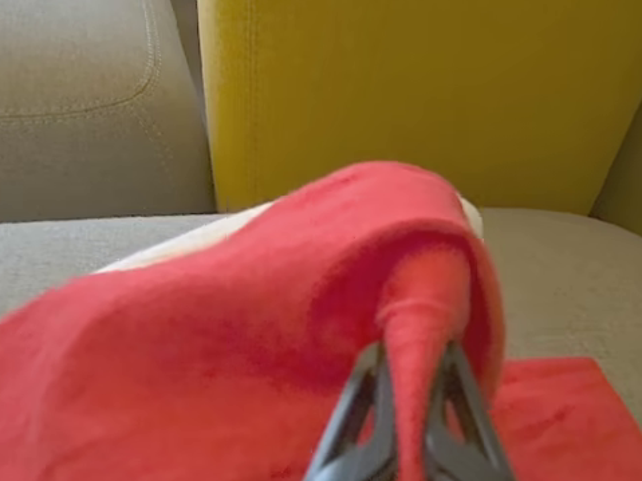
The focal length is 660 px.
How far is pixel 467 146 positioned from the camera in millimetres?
459

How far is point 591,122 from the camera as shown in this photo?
44.6cm

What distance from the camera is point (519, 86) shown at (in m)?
0.431

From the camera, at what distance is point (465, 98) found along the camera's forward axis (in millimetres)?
440

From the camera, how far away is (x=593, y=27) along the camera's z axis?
1.340 feet
